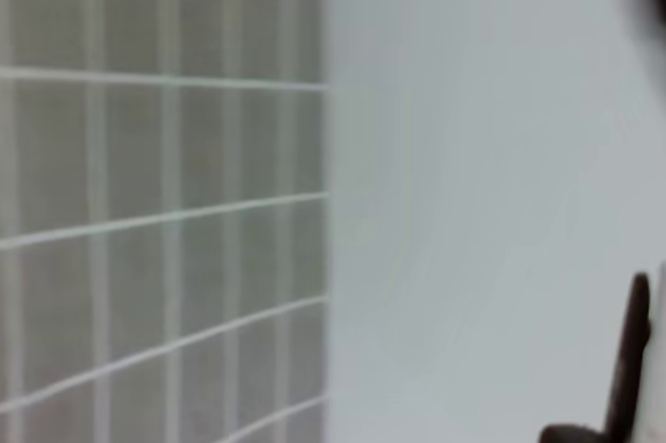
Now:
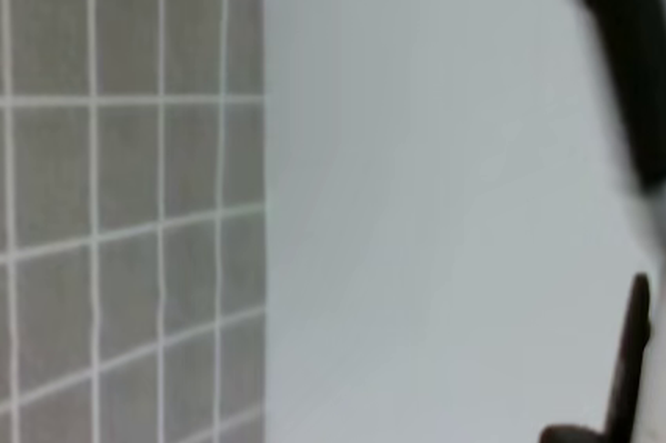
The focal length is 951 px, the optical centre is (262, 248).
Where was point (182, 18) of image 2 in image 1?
[252, 5]
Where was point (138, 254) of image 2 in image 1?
[209, 234]
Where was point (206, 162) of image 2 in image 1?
[272, 146]
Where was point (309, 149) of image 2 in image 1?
[370, 135]
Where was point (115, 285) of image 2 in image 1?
[188, 264]
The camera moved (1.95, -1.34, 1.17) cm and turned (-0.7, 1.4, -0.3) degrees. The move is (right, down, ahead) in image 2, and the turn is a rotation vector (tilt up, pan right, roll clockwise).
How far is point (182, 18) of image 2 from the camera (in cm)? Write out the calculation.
Match in image 1: (252, 5)
Lens distortion: small
Corrected for the turn = (252, 5) rotated by (0.7, -1.4, 0.3) degrees = (230, -8)
Disparity in x = 230 - 182 = 48 px
Pixels from centre = 230 - 262 = -32 px
Depth = (focal length × move right - pixels from centre × move ahead) / disparity = (951 × 1.95 - (-32) × 1.17) / 48 = (1854.45 - (-37.44)) / 48 = 1891.89 / 48 = 39.4 cm
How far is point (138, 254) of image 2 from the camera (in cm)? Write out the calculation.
Match in image 1: (209, 234)
Lens distortion: small
Corrected for the turn = (209, 234) rotated by (0.7, -1.4, 0.3) degrees = (186, 222)
Disparity in x = 186 - 138 = 48 px
Pixels from centre = 186 - 262 = -76 px
Depth = (focal length × move right - pixels from centre × move ahead) / disparity = (951 × 1.95 - (-76) × 1.17) / 48 = (1854.45 - (-88.92)) / 48 = 1943.37 / 48 = 40.5 cm
